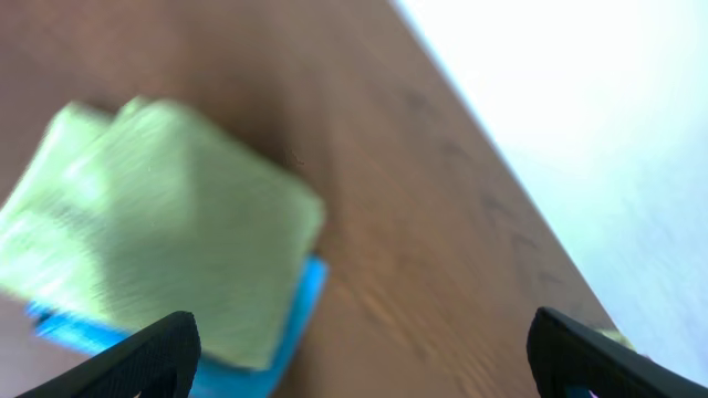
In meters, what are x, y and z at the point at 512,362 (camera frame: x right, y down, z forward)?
(0.222, 0.232, 0.509)

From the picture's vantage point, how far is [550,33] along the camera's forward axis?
0.448 metres

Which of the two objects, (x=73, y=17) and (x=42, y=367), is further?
(x=73, y=17)

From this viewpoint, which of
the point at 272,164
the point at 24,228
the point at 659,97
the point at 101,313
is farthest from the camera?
the point at 659,97

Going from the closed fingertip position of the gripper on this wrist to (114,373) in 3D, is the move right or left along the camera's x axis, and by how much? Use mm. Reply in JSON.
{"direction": "left", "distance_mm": 43}

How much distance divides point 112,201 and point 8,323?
8.8 cm

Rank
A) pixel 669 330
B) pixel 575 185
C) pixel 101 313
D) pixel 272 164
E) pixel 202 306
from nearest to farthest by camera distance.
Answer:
pixel 101 313 → pixel 202 306 → pixel 272 164 → pixel 575 185 → pixel 669 330

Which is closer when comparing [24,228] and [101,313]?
[24,228]

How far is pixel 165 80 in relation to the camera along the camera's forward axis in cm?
26.0

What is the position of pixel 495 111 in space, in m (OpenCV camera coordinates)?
(0.211, -0.135, 0.548)

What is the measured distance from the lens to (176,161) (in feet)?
0.679

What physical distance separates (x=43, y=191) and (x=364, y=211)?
25.4 cm

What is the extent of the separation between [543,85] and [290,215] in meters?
0.428

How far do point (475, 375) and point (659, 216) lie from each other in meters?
0.426

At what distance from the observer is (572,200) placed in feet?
2.048

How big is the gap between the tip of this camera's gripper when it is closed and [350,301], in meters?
0.251

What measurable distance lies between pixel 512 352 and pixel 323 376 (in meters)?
0.332

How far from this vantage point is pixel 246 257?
0.742ft

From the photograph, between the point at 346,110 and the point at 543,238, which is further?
the point at 543,238

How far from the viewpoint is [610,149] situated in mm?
531

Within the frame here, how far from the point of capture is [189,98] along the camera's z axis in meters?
0.269

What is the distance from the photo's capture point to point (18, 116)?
0.204 meters

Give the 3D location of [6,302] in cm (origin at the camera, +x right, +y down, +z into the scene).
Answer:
(-18.7, 5.5, 19.0)

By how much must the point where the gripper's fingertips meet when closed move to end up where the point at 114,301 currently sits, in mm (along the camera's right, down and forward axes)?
(-120, 17, 82)

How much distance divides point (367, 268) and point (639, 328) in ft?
2.758

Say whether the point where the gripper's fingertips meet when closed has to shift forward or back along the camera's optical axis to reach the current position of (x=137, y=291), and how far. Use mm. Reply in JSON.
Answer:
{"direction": "forward", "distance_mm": 90}

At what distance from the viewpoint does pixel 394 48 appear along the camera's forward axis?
1.448 ft
